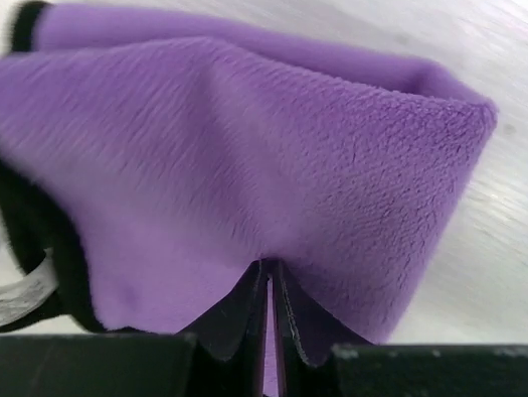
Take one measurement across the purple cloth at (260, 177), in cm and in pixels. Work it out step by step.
True size ≈ 13.6 cm
Edge pixels: (3, 160), (461, 192)
Apparent size = √((461 − 3)² + (192 − 160)²) = 459 px
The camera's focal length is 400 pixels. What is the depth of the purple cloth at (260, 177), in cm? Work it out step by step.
Distance = focal length × true size ÷ apparent size = 400 × 13.6 ÷ 459 = 11.9 cm
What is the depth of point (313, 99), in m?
0.10
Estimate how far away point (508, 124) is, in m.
0.12
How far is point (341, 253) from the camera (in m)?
0.13
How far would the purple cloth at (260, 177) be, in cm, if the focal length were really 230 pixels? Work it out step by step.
Distance = focal length × true size ÷ apparent size = 230 × 13.6 ÷ 459 = 6.8 cm
